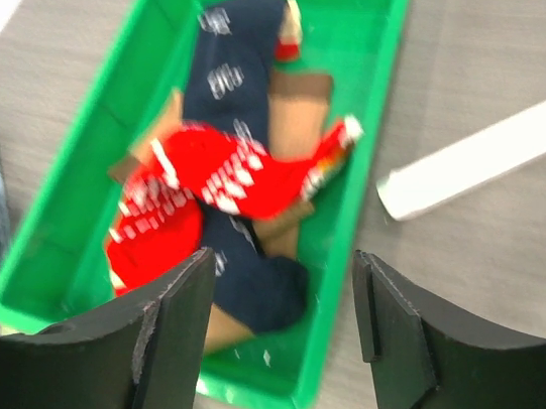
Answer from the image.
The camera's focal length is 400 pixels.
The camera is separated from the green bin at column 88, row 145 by 34.1 centimetres.
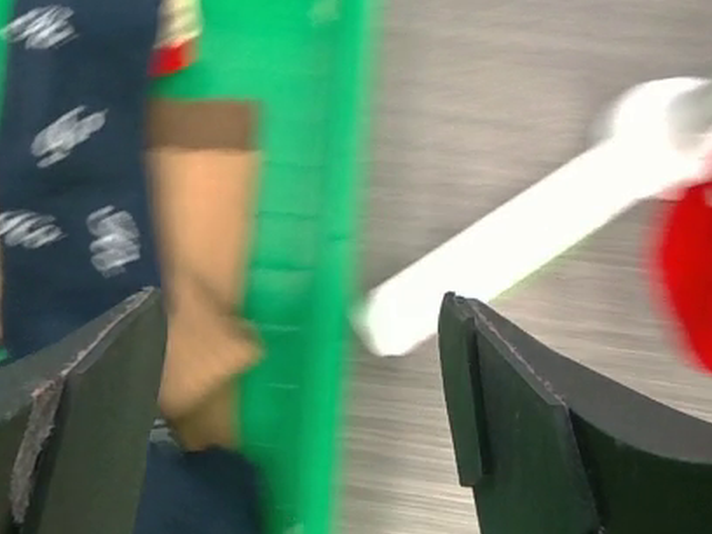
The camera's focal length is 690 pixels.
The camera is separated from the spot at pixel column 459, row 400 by 14.2 centimetres.
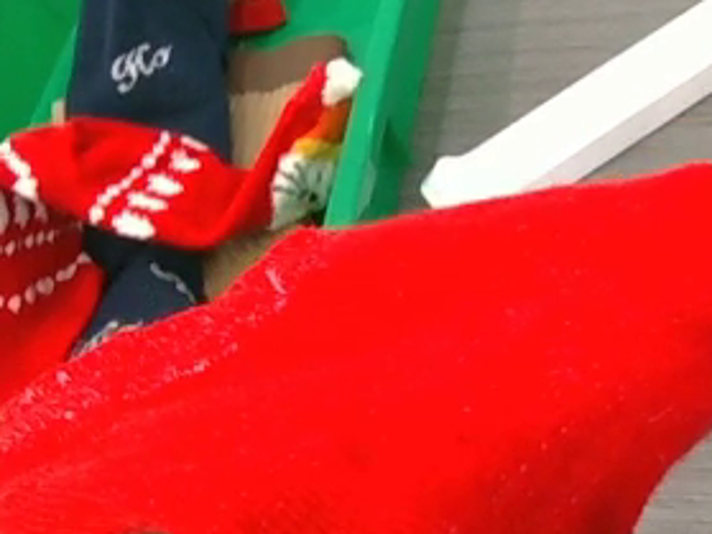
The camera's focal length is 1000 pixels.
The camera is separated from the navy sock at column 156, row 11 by 49.0 centimetres.
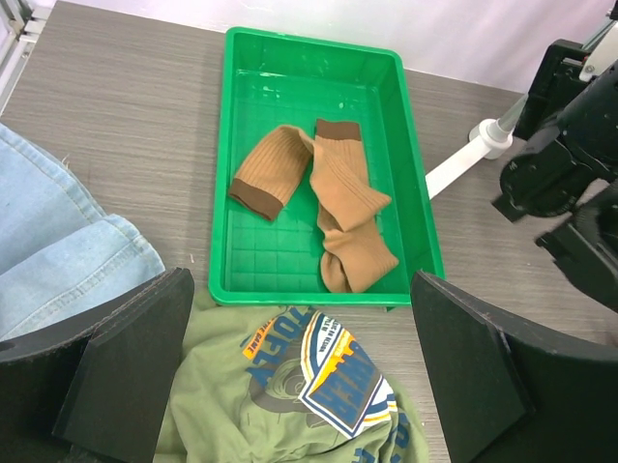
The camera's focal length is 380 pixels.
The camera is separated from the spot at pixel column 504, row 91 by 65.5 centimetres.
